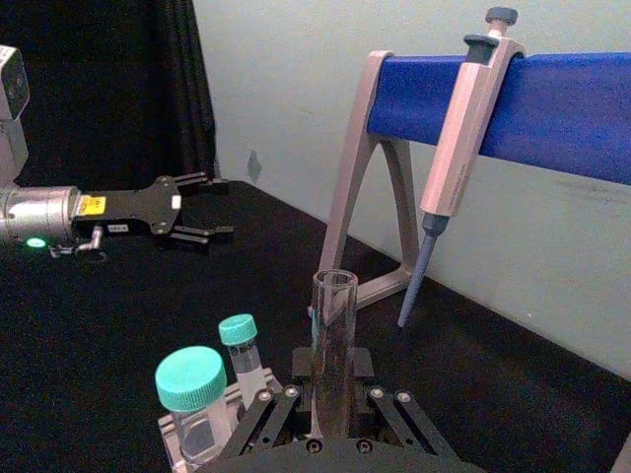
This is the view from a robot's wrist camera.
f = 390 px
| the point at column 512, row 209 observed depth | 39.9 cm. |
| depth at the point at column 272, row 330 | 41.7 cm. |
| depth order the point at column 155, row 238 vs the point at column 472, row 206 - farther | The point at column 472, row 206. |
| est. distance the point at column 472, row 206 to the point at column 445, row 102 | 17.5 cm. |
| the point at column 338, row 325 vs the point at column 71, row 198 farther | The point at column 71, row 198. |
